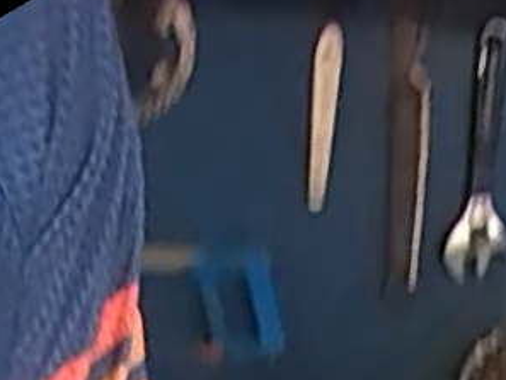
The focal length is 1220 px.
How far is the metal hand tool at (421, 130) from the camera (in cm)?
142.0
